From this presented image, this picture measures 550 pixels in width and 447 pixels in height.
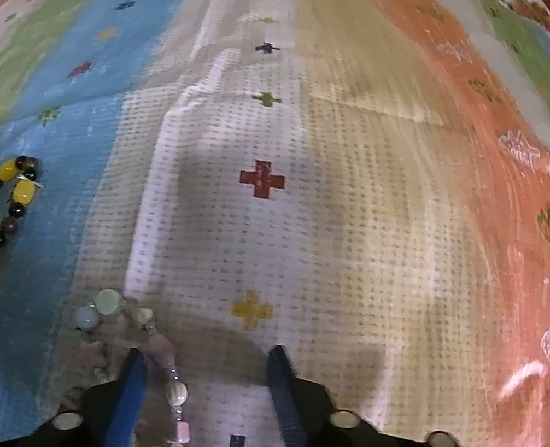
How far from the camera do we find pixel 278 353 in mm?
108

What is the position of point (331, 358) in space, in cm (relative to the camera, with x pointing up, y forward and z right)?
(-5.0, 11.9, 2.3)

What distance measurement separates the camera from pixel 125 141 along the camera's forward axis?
165 mm

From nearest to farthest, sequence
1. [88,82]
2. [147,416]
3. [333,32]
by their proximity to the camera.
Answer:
[147,416], [88,82], [333,32]

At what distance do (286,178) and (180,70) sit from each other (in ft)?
0.362

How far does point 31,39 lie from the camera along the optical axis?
0.244m

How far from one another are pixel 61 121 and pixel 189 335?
16.2 cm

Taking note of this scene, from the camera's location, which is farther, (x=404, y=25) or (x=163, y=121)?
(x=404, y=25)

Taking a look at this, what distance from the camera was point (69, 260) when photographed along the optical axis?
0.132 m

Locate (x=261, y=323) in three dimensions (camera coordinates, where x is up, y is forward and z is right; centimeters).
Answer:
(-3.7, 12.3, -0.5)

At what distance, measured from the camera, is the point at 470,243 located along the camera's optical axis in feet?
0.494

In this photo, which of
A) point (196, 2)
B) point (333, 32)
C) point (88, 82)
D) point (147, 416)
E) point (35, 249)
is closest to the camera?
point (147, 416)

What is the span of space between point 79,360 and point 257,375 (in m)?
0.073

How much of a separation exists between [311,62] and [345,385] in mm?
190

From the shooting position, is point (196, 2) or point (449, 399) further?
point (196, 2)

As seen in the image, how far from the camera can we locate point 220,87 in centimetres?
18.6

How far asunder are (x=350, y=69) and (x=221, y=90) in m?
0.087

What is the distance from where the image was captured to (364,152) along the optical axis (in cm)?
16.7

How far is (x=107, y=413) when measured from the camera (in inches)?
2.64

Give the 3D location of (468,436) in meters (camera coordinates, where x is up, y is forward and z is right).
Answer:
(-0.086, 0.108, 0.091)

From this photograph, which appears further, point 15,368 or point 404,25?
point 404,25

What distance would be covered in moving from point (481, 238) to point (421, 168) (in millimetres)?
48

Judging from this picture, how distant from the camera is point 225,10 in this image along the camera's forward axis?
0.808ft
